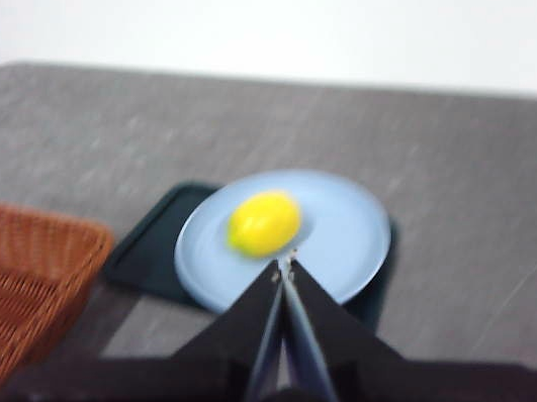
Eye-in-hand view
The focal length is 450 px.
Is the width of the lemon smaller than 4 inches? yes
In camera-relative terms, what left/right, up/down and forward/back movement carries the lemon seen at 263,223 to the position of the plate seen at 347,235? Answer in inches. right by 3.2 inches, down by 0.6 inches, forward by 1.6 inches
